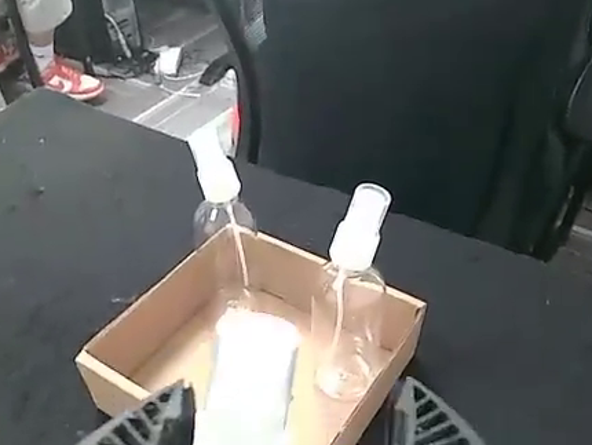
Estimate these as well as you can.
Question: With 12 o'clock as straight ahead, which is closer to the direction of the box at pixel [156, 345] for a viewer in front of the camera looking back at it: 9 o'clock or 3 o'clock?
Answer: 3 o'clock

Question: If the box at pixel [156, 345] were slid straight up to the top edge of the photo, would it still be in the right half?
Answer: no

